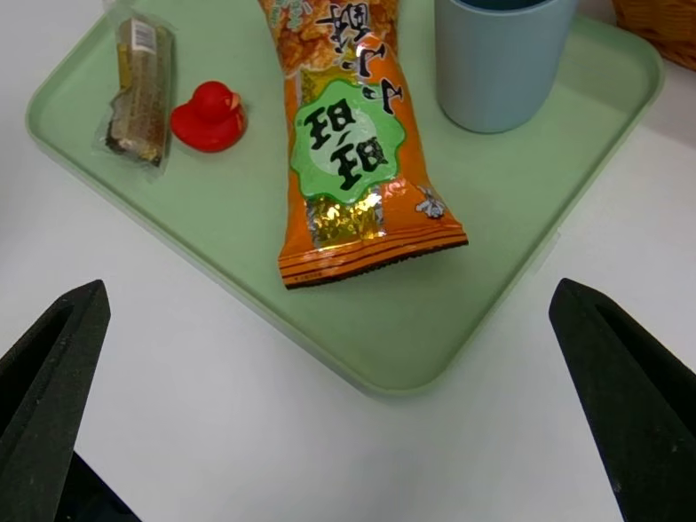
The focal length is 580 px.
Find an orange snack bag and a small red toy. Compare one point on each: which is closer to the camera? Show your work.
Orange snack bag: at (369, 216), depth ≈ 32.8 cm
Small red toy: at (208, 121), depth ≈ 38.3 cm
Depths: 32.8 < 38.3
Closer to the camera: orange snack bag
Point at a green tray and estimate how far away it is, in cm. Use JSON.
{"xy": [385, 322], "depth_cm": 34.0}
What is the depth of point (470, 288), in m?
0.335
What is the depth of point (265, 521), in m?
0.324
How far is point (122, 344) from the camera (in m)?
0.381
